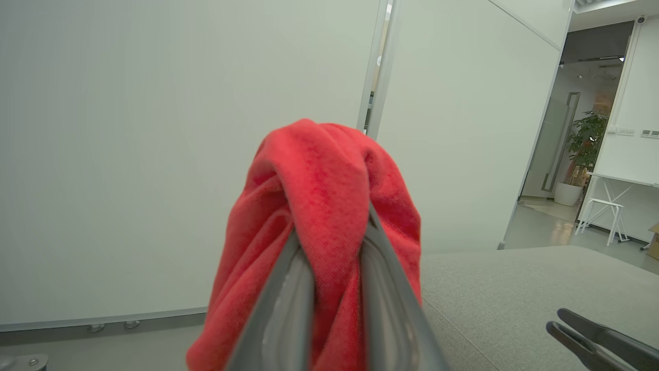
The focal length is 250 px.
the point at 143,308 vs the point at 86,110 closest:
the point at 86,110
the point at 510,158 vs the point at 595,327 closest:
the point at 595,327
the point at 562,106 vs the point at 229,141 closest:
the point at 229,141
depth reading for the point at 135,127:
59.2 cm
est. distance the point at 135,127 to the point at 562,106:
527.5 cm
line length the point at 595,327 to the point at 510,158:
121.0 cm
